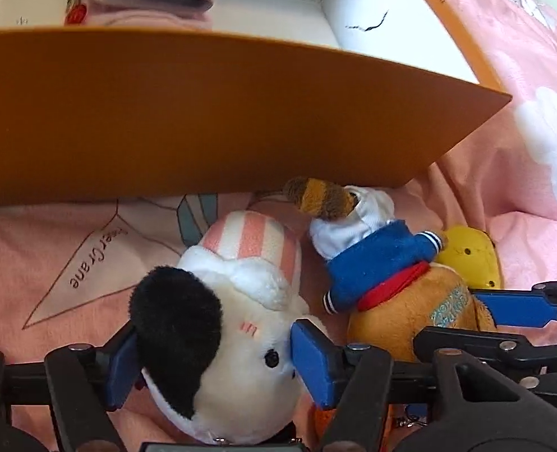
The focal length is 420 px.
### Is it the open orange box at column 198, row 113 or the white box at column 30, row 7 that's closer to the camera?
The open orange box.

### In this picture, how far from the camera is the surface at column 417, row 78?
7.2 inches.

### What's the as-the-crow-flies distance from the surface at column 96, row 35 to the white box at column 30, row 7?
6.0 inches.

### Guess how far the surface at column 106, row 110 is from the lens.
5.7 inches.

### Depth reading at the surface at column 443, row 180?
11.9 inches.

